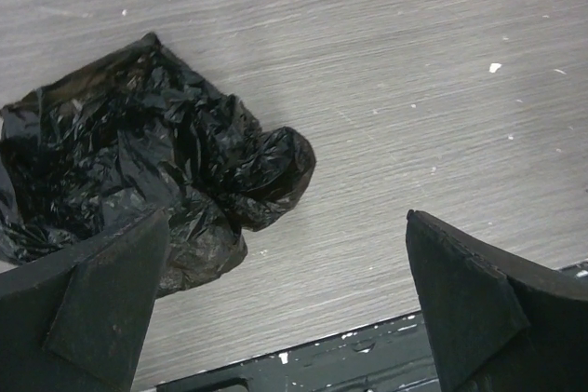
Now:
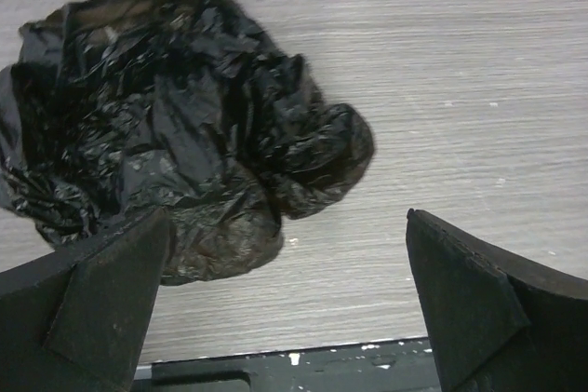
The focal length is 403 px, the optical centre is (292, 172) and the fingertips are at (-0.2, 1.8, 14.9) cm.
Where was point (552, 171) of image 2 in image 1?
[474, 154]
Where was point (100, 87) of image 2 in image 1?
[74, 147]
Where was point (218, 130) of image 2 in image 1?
[173, 165]
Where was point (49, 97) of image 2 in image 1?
[33, 163]
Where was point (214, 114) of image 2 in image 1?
[168, 153]
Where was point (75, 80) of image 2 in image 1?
[53, 145]
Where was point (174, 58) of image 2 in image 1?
[131, 114]
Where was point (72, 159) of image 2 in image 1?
[59, 210]
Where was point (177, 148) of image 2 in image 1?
[142, 184]
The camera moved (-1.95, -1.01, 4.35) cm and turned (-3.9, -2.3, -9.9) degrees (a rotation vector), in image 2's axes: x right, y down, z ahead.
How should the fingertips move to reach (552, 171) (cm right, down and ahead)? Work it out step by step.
Same point in image 1: (474, 154)
Lens distortion: small
Corrected for the turn = (474, 154) rotated by (3.9, 2.3, 9.9) degrees = (497, 160)
Disparity in x = 497 - 552 = -55 px
Pixels from centre = 497 - 292 = 205 px
Depth = (focal length * move right - pixels from centre * move ahead) / disparity = (403 * (-1.95) - 205 * 4.35) / (-55) = (-785.85 - 891.75) / (-55) = -1677.6 / (-55) = 30.5 cm
Right of the camera = (x - centre x) * depth / focal length = (552 - 292) * 30.5 / 403 = 19.7 cm
Down from the camera = (y - centre y) * depth / focal length = (171 - 172) * 30.5 / 403 = -0.1 cm
Offset = (right, down, depth) - fingertips = (19.7, -0.1, 30.5) - (-0.2, 1.8, 14.9) = (19.9, -1.9, 15.6) cm
Between the fingers? no
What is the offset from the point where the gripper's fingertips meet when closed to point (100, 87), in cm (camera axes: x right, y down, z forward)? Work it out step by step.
Same point in image 1: (74, 147)
Lens distortion: small
Corrected for the turn = (74, 147) rotated by (3.9, 2.3, 9.9) degrees = (102, 85)
Disparity in x = 102 - 100 = 2 px, too small to triangulate
Depth: about 19.3 cm
Right of the camera = (x - centre x) * depth / focal length = (100 - 292) * 19.3 / 403 = -9.2 cm
Down from the camera = (y - centre y) * depth / focal length = (87 - 172) * 19.3 / 403 = -4.1 cm
Offset = (right, down, depth) - fingertips = (-9.2, -4.1, 19.3) - (-0.2, 1.8, 14.9) = (-9.0, -5.9, 4.4) cm
Between the fingers? no
